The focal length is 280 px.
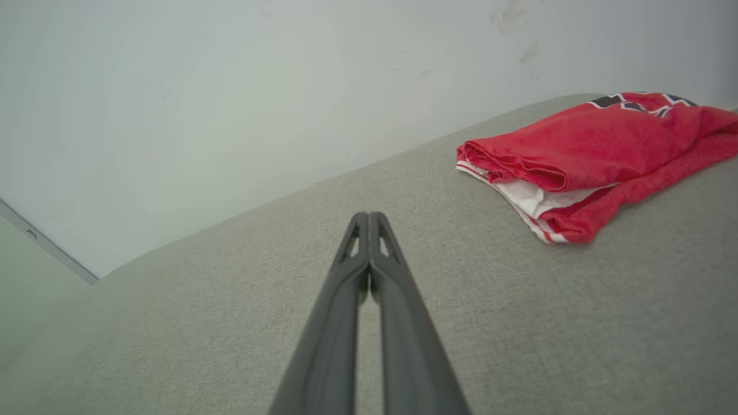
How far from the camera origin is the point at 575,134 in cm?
26.1

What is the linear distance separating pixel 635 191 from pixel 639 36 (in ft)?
2.032

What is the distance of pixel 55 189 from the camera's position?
0.740 m

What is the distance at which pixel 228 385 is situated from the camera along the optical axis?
0.229m

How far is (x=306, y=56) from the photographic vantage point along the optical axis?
0.580 m

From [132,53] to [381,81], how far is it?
1.725 ft

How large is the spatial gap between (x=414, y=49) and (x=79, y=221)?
1032 millimetres

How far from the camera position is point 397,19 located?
55.0 cm

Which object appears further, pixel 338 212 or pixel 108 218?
pixel 108 218

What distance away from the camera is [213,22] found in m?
0.547

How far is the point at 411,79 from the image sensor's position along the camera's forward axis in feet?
1.989

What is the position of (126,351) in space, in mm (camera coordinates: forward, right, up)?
(314, -279, -170)

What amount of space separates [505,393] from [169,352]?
1.037 ft

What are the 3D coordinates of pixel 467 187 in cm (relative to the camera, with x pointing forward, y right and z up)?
(31.5, 11.0, 1.9)

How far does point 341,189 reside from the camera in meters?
0.446

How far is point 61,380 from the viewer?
31.6cm

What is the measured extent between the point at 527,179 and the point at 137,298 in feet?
1.752

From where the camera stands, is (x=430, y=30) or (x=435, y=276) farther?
(x=430, y=30)

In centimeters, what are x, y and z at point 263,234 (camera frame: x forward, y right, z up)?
(41.8, -15.4, -4.5)

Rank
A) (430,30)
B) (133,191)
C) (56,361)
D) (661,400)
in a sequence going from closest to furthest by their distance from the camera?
(661,400) → (56,361) → (430,30) → (133,191)

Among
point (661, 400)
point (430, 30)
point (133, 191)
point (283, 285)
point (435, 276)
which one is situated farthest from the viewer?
point (133, 191)

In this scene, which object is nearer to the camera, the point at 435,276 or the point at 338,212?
the point at 435,276

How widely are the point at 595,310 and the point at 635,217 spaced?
9.1cm
